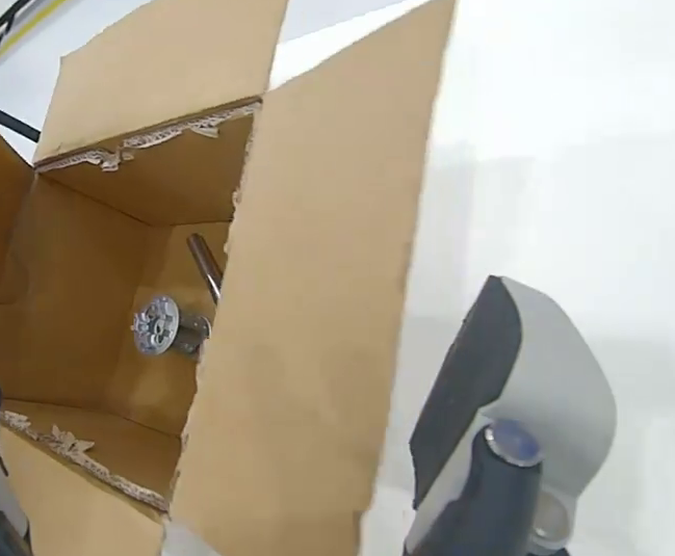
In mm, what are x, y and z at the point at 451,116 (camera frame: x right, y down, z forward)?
(86, -120, 404)

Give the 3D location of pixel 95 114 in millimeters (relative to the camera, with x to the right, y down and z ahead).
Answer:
(-204, -135, 395)

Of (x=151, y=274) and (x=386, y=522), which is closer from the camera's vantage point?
(x=386, y=522)

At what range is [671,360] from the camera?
296mm

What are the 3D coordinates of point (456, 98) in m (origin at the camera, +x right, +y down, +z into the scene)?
(0.090, -0.136, 0.406)

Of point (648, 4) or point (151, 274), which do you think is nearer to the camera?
point (648, 4)

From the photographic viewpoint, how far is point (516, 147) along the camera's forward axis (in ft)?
1.22

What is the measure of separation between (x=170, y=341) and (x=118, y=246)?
164 millimetres

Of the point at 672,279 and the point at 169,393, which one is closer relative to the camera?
the point at 672,279

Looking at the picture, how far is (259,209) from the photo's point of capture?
0.867ft

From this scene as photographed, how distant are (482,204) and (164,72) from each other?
0.811 ft

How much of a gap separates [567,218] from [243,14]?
24.3 cm

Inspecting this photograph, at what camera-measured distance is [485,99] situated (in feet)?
1.29

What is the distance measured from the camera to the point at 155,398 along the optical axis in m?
0.49

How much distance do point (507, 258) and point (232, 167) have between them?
0.668 ft

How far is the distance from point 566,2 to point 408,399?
0.30m

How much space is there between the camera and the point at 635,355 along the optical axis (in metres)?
0.30

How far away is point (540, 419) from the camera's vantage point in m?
0.08

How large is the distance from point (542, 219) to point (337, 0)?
128.0cm

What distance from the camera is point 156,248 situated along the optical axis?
0.56 meters

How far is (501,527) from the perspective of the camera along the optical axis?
74mm
